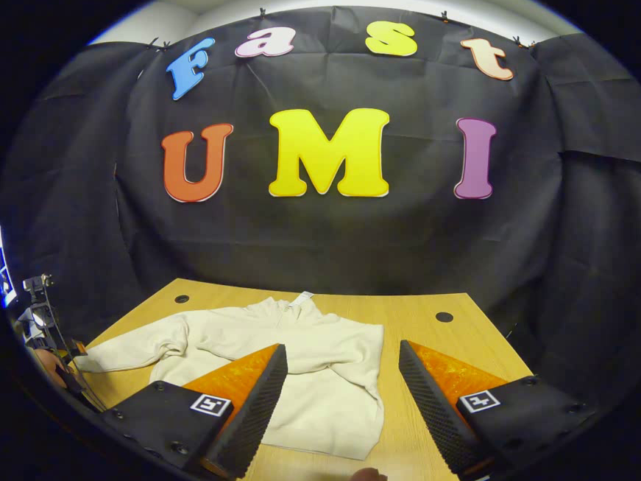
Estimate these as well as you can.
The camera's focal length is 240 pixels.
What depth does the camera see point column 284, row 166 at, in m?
~0.685 m
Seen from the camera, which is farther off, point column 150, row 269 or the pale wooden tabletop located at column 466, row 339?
Point column 150, row 269
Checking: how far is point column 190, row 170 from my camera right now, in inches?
~28.0 in
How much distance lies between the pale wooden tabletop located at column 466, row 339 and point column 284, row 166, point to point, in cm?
~76.3 cm
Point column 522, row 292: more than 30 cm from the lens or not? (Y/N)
Y
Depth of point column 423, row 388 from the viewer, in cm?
~8.9 cm
